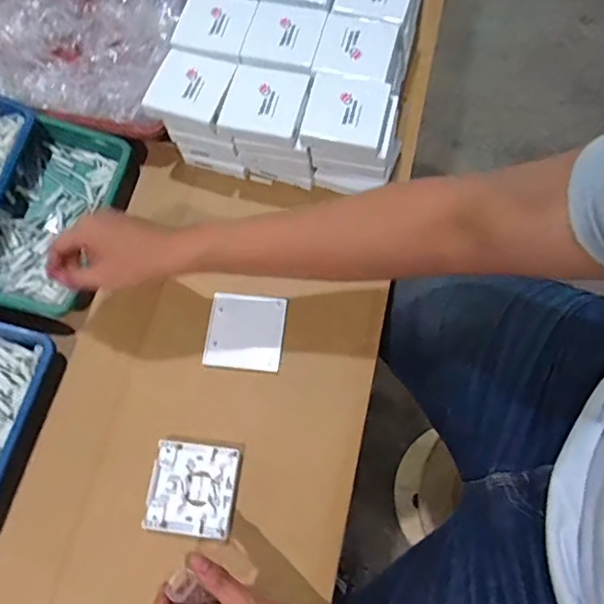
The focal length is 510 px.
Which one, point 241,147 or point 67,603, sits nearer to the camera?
point 67,603

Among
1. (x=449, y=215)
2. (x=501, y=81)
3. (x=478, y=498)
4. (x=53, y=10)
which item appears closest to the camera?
(x=449, y=215)

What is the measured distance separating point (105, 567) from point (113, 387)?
18.1 cm

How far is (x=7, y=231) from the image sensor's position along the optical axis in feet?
1.981

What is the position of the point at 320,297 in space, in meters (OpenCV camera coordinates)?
(0.022, -0.005, 0.598)

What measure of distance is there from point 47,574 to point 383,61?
0.643m

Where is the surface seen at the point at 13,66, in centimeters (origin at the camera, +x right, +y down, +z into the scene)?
(-38.6, -31.6, 68.6)

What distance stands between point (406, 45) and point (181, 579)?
0.635 meters

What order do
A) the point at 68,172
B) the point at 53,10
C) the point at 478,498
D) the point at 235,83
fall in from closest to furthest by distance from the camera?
the point at 478,498 < the point at 235,83 < the point at 68,172 < the point at 53,10

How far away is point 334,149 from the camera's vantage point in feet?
1.856

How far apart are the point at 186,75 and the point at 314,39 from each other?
0.152 meters

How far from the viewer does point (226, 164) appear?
2.110 ft

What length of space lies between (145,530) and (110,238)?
294mm

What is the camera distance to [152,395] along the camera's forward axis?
573 millimetres

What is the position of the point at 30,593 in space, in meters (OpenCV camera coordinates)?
(-0.267, 0.286, 0.504)

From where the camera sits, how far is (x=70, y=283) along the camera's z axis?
516 mm

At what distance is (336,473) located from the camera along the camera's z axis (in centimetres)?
53.7

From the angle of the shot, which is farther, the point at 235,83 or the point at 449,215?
the point at 235,83

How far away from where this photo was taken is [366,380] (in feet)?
1.815

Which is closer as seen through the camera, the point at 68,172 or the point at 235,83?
the point at 235,83

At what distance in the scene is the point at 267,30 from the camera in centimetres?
59.4

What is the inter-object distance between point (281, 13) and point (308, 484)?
534mm

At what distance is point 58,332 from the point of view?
0.587m
